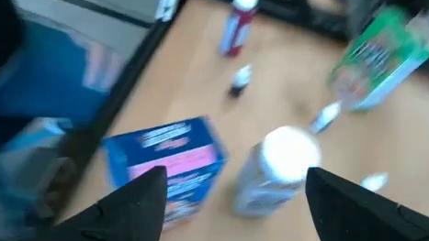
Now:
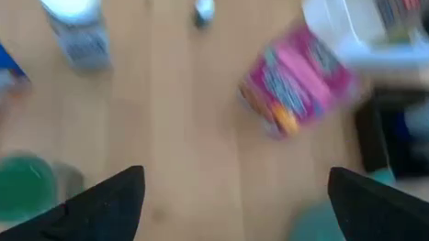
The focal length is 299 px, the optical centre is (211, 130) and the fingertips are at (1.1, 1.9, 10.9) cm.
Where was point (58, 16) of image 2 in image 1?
[272, 175]
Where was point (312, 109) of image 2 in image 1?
out of view
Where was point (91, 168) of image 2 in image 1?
out of view
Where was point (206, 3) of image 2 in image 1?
[374, 183]
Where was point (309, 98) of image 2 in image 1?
out of view
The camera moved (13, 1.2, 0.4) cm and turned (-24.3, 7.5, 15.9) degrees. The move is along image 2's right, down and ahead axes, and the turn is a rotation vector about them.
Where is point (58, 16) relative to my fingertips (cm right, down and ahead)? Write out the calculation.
Same point in image 1: (272, 175)
Lens distortion: small
Without the rotation = (272, 175) rotated by (24.3, -7.5, -15.9) degrees = (226, 34)
Shift in x = 226 - 58 = 168 px
Pixels from centre = 226 - 211 = 15 px
Depth = (focal length * move right - pixels from centre * move ahead) / shift = (299 * 13 - 15 * 0.4) / 168 = (3887 - 6) / 168 = 3881 / 168 = 23.1 cm
Right of the camera = (x - centre x) * depth / focal length = (58 - 211) * 23.1 / 299 = -11.8 cm
Down from the camera = (y - centre y) * depth / focal length = (16 - 130) * 23.1 / 299 = -8.8 cm
From the fingertips = (right, down, depth) - fingertips = (-11.8, -8.8, 23.1) - (1.1, 1.9, 10.9) = (-12.9, -10.7, 12.2) cm
Is that point where the fingertips would close? no
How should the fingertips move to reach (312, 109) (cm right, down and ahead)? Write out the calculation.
Same point in image 1: out of view, so can't triangulate
Depth by eye: about 24.6 cm
Right of the camera = (x - centre x) * depth / focal length = (312 - 211) * 24.6 / 299 = 8.3 cm
Down from the camera = (y - centre y) * depth / focal length = (109 - 130) * 24.6 / 299 = -1.7 cm
From the fingertips = (right, down, depth) - fingertips = (8.3, -1.7, 24.6) - (1.1, 1.9, 10.9) = (7.2, -3.6, 13.7) cm
Is that point where the fingertips would close? no
